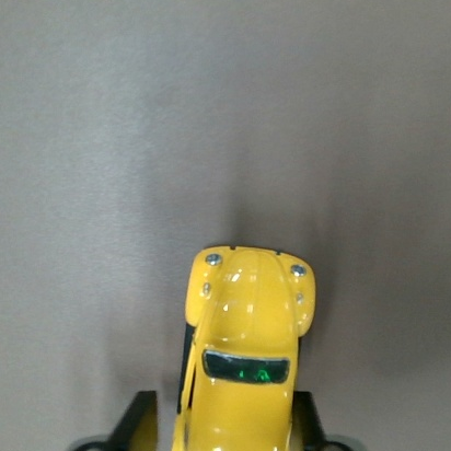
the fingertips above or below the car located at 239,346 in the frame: Below.
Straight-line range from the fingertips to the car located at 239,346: 43 mm.
